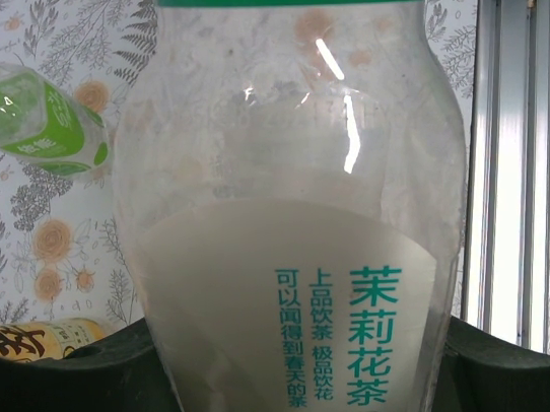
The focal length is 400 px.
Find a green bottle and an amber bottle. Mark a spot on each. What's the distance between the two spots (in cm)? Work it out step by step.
Green bottle: pixel (42, 121), depth ≈ 29.0 cm
Amber bottle: pixel (42, 339), depth ≈ 27.5 cm
Gap in the image plane ≈ 15.7 cm
Depth gap = 29.0 - 27.5 = 1.5 cm
Total distance = √(gap in the image plane² + depth gap²) = √(15.7² + 1.5²) = 15.8 cm
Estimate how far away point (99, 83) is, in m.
0.404
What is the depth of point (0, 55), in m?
0.429
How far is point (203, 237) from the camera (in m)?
0.055
